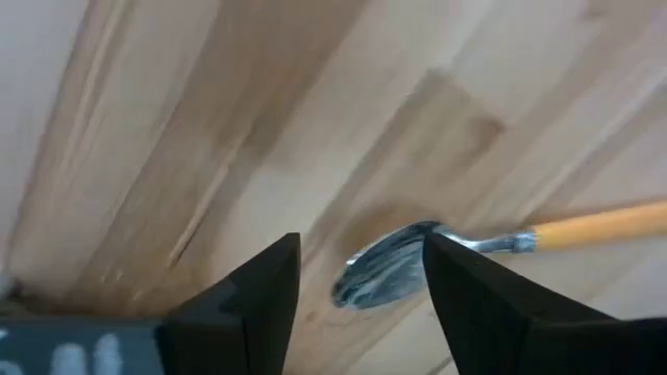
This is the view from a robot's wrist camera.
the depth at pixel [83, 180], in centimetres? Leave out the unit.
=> 11.8
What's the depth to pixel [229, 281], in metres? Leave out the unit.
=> 0.070
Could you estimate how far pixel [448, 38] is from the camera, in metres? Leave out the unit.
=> 0.115
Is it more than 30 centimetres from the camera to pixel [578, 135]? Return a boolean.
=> False
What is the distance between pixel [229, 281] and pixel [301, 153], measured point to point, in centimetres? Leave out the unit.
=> 6.6
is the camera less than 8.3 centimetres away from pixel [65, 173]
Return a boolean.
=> False
